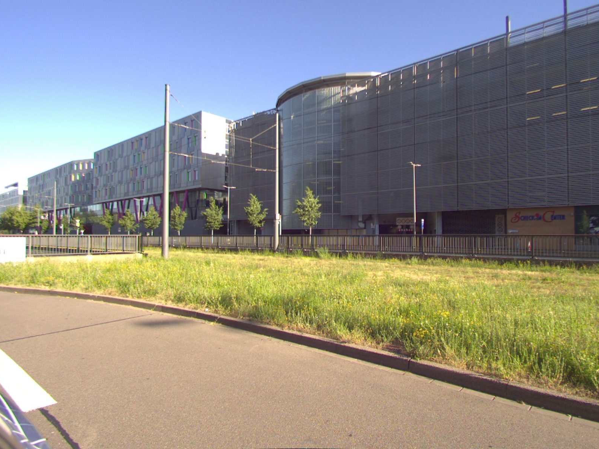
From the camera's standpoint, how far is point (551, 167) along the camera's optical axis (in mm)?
37786

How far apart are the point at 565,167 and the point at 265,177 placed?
143 ft

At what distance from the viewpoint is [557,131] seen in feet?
122

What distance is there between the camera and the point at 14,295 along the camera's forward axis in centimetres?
941

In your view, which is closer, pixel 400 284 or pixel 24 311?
pixel 24 311

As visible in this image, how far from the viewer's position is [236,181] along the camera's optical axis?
7170cm

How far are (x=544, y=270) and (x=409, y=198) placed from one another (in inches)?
1343

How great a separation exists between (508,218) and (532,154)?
22.5ft

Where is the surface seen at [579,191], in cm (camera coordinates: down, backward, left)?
(-315, -3598, -2727)

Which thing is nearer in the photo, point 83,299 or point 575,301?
point 575,301

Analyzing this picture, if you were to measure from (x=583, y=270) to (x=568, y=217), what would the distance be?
27.8 meters

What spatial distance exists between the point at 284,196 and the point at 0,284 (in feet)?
172

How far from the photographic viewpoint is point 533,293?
26.7 feet

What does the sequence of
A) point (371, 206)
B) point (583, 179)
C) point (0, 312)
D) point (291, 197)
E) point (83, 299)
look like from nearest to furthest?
point (0, 312) < point (83, 299) < point (583, 179) < point (371, 206) < point (291, 197)

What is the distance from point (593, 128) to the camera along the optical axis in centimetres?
3561

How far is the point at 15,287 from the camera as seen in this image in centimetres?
1025

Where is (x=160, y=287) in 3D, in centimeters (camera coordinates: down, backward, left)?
(152, -930, 343)

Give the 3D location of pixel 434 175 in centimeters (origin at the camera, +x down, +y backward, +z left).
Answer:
(-585, -4565, -1657)

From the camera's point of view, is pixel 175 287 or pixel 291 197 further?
pixel 291 197

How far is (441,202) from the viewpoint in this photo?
44881 mm

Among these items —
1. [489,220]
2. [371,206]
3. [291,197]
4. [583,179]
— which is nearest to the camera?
[583,179]

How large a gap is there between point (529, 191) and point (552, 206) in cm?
250

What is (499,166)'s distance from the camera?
134ft
